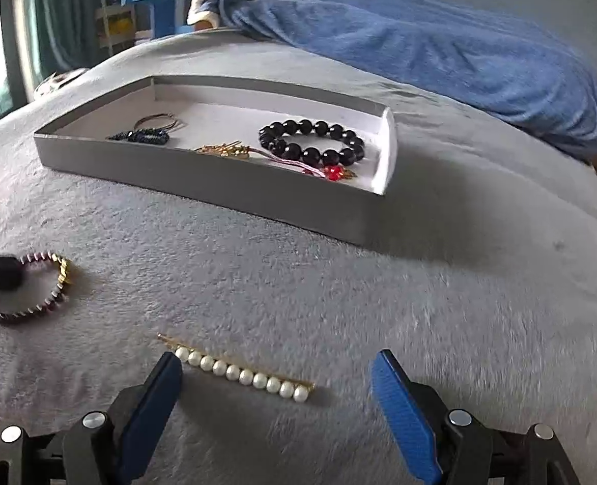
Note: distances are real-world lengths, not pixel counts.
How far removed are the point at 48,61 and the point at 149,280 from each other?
2010mm

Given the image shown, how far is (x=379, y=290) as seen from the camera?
0.157 meters

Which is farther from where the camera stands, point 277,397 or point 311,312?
point 311,312

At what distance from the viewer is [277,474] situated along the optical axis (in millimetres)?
86

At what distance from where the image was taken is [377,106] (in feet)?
0.963

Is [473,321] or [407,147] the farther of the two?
[407,147]

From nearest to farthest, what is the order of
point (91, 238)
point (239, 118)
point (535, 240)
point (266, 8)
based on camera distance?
1. point (91, 238)
2. point (535, 240)
3. point (239, 118)
4. point (266, 8)

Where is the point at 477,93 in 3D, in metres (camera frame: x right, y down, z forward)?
(0.479, -0.408, 0.671)

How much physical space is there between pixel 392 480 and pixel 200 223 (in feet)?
0.530

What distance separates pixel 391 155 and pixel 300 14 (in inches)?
34.28

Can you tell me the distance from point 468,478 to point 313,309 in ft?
0.339

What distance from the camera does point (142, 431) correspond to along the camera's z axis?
0.065 metres

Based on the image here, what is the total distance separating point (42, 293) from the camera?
123mm

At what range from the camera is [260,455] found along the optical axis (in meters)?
0.091

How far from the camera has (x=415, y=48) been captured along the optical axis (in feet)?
2.302

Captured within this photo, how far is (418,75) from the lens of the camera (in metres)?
0.723

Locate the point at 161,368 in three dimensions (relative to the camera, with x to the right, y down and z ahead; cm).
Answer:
(-4.6, 4.1, 9.1)

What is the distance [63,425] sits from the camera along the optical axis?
0.079 m

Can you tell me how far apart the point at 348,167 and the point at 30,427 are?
10.25 inches

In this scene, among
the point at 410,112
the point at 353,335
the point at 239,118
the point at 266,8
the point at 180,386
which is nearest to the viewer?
the point at 180,386

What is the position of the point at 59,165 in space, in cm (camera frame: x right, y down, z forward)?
(-19.9, -7.2, 20.3)

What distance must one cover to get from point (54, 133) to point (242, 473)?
12.04 inches

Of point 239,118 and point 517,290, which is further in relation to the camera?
point 239,118
